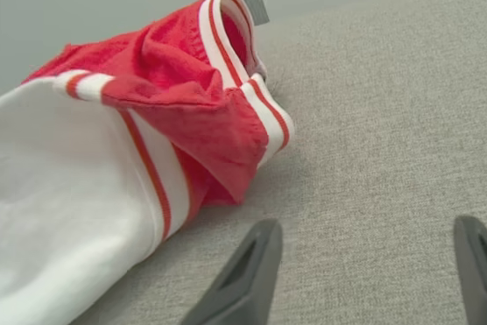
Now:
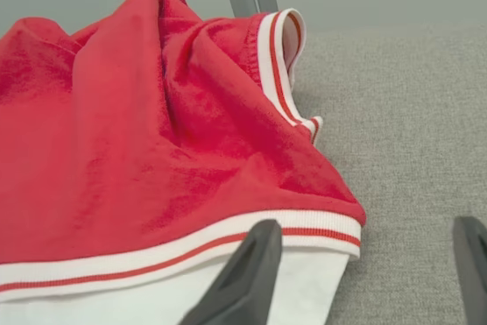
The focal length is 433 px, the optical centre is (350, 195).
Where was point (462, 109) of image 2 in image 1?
[448, 60]
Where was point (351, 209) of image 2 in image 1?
moved
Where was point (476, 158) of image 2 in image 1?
[464, 101]
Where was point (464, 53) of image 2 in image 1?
[446, 11]
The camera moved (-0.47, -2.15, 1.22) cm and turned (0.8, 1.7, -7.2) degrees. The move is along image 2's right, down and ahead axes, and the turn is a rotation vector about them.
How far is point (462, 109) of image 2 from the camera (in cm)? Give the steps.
In image 1: (448, 60)
Lens distortion: small
Corrected for the turn = (448, 60) rotated by (-0.8, -1.7, 7.2) degrees = (450, 80)
Disparity in y = 80 - 109 = -29 px
Pixels from centre = 80 - 195 = -115 px
Depth = (focal length · move down - pixels from centre · move ahead) / disparity = (433 · (-2.15) - (-115) · 1.22) / (-29) = (-930.95 - (-140.3)) / (-29) = -790.65 / (-29) = 27.3 cm
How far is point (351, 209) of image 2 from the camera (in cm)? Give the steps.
In image 1: it moved, so can't triangulate
Depth by eye ≈ 18.3 cm
